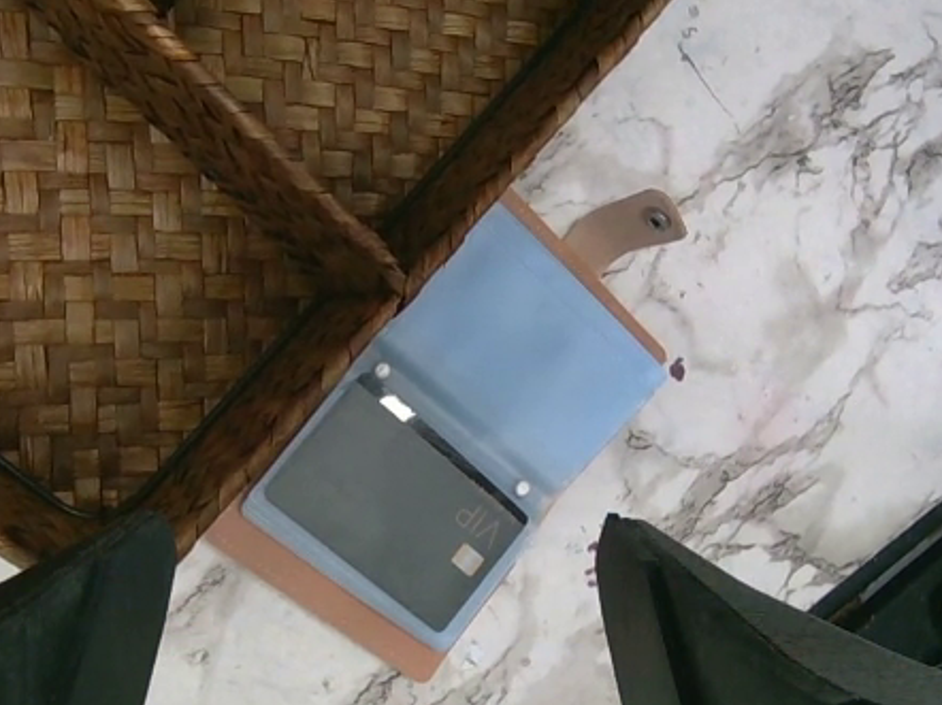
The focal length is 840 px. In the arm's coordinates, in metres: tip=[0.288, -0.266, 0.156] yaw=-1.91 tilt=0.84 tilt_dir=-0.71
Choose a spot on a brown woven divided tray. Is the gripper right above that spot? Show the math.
Brown woven divided tray: at (60, 271)
Spot straight below the gripper: (241, 446)
Error right in the image ≈ -0.053 m
Error up in the image ≈ 0.055 m
Image right, in the arm's axes = (cos(yaw), sin(yaw)) = (cos(-1.91), sin(-1.91)) = (-0.333, -0.943)
Image up, in the arm's axes = (-sin(yaw), cos(yaw)) = (0.943, -0.333)
Move = error right × image right + error up × image up = -0.053 × (-0.333, -0.943) + 0.055 × (0.943, -0.333) = (0.070, 0.032) m
Target = tip + move = (0.288, -0.266) + (0.070, 0.032) = (0.358, -0.234) m
Distance to move = √(0.070² + 0.032²) = 0.077 m
Lined up (within 0.02 m)? 0.077 ≥ 0.02, so no
